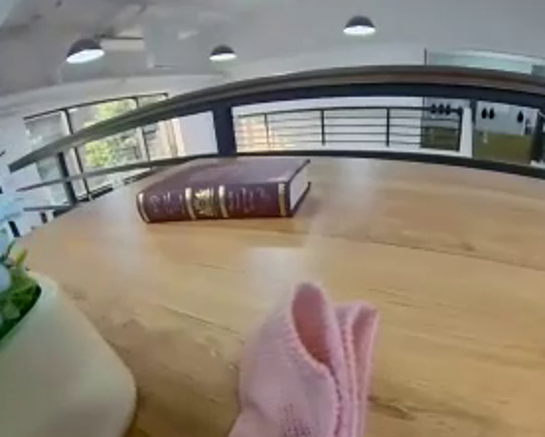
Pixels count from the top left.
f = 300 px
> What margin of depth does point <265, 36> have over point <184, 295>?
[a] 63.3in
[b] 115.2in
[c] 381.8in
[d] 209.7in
d
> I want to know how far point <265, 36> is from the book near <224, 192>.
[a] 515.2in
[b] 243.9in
b
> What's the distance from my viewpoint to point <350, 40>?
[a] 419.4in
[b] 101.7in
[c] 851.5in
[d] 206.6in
d
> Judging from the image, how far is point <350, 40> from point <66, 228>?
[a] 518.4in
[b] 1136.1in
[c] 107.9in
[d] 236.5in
d
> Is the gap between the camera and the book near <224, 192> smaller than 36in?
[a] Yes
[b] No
a
